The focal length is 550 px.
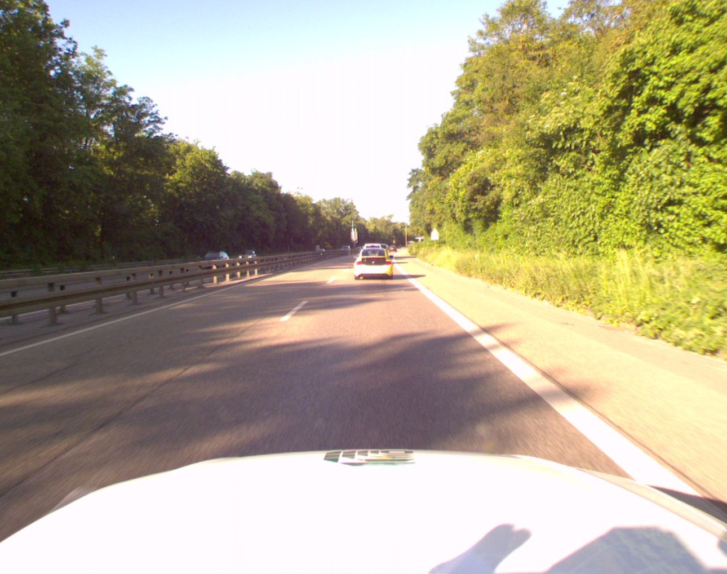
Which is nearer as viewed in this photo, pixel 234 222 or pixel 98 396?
pixel 98 396

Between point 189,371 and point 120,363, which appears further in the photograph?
point 120,363

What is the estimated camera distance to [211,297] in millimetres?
16644

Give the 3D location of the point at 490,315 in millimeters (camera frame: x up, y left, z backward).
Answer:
(-582, -2717, -11871)

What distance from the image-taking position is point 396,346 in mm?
8429

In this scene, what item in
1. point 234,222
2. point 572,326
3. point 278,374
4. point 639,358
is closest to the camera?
point 278,374

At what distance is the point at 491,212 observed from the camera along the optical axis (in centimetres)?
3554

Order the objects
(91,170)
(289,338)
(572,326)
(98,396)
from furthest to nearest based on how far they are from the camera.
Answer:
(91,170), (572,326), (289,338), (98,396)

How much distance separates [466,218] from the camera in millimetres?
48893

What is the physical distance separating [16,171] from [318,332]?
28.4m

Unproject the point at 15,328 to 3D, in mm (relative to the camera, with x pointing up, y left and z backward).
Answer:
(-853, 7582, -11969)

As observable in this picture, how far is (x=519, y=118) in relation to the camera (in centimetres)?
2162

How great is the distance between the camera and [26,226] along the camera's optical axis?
3678 centimetres

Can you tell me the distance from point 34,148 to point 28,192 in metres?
2.81

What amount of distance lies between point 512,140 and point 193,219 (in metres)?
46.3

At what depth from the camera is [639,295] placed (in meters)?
10.6

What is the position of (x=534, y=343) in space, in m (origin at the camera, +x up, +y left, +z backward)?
(-0.84, -2.61, -8.49)

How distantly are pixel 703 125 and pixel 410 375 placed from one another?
35.6ft

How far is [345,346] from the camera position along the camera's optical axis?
8.40m

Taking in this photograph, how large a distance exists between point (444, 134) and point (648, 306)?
104ft

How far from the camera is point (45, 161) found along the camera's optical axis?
123 ft

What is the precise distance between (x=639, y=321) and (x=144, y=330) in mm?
8979

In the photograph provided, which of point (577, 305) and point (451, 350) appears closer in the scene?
point (451, 350)
